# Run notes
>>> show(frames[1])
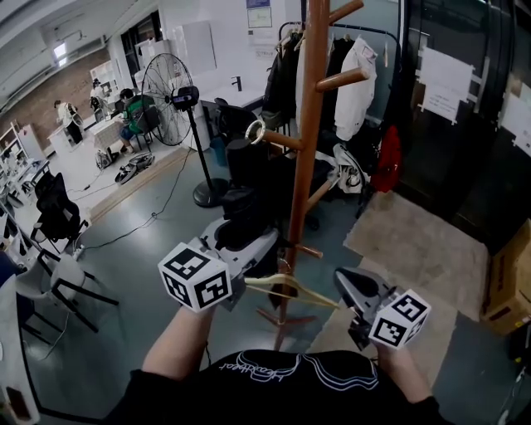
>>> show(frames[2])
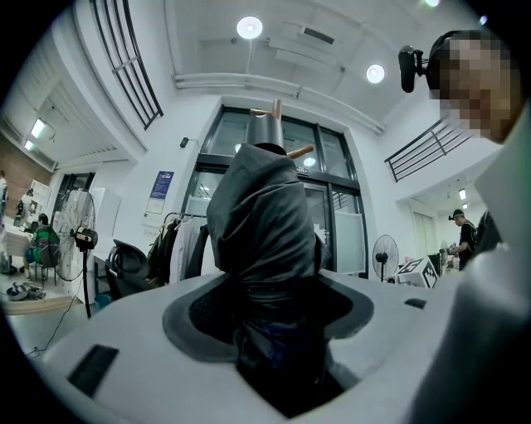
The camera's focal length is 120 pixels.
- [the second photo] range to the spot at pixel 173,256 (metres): 1.06
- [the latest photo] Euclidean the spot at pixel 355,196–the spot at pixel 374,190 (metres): 0.48
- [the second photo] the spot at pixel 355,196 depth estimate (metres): 2.58
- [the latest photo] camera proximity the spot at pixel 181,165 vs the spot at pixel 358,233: spot at pixel 181,165
